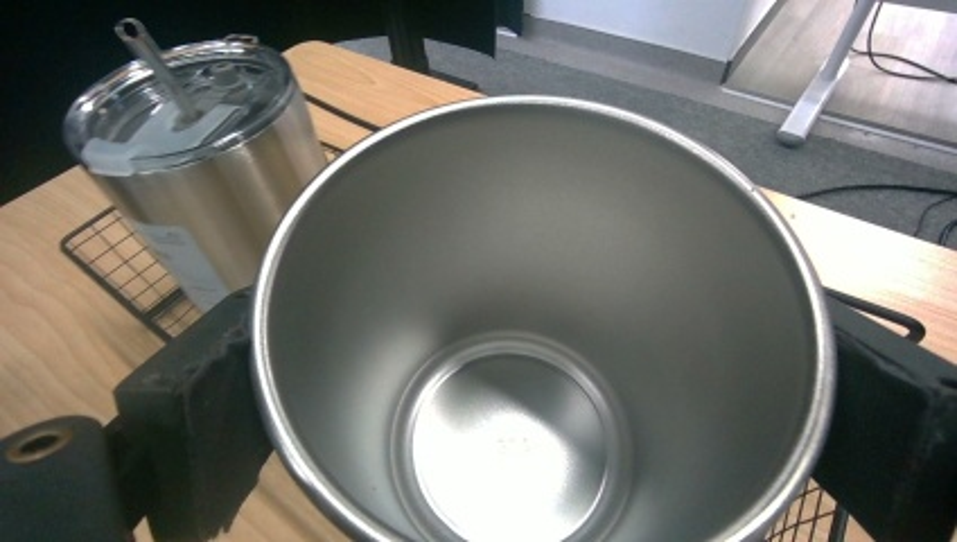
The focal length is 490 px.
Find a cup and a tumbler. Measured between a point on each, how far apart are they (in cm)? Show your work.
Cup: pixel (529, 339), depth ≈ 12.0 cm
Tumbler: pixel (192, 147), depth ≈ 17.1 cm
Gap across the image ≈ 12.7 cm
Depth gap = 17.1 − 12.0 = 5.1 cm
Total distance = √(gap across the image² + depth gap²) = √(12.7² + 5.1²) = 13.7 cm
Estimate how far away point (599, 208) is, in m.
0.095
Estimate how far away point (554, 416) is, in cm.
11.1
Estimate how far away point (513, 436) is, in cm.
10.8
